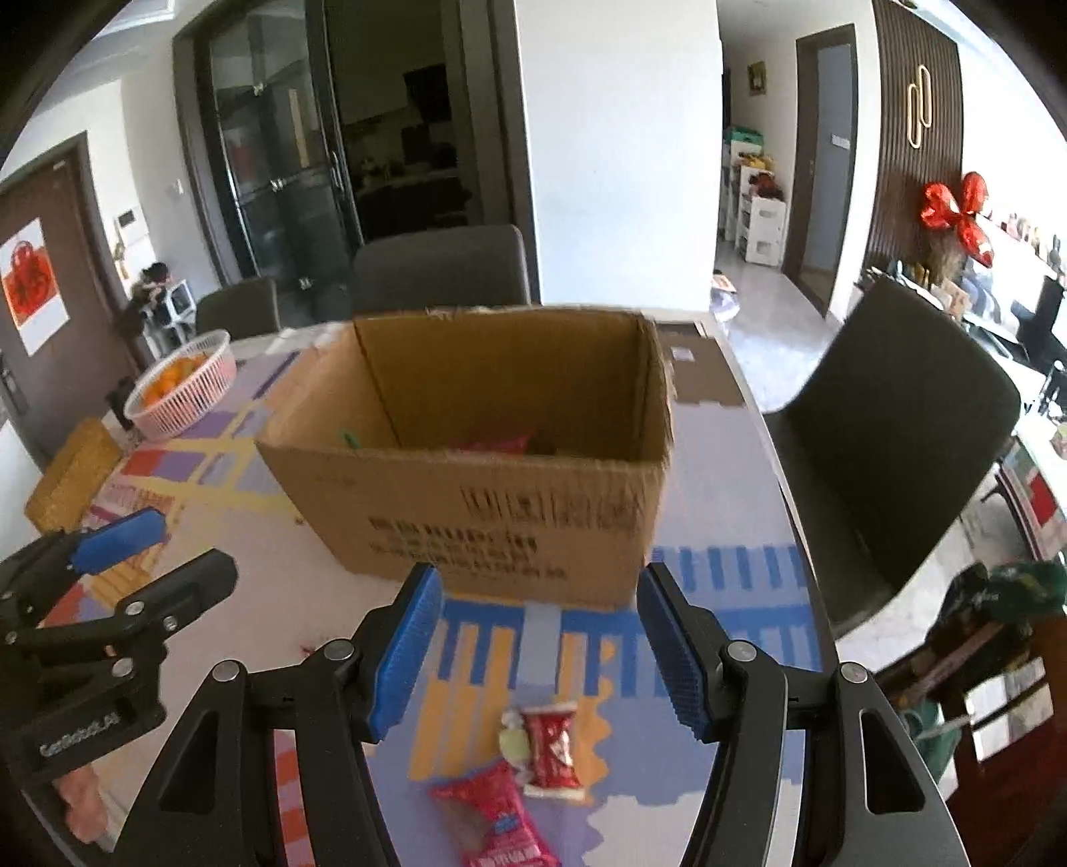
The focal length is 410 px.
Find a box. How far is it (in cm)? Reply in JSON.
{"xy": [561, 525], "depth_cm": 19.8}
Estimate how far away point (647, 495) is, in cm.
17.4
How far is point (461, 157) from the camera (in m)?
1.250
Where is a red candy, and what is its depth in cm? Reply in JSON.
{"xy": [546, 723], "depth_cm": 20.7}
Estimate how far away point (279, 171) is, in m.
1.143
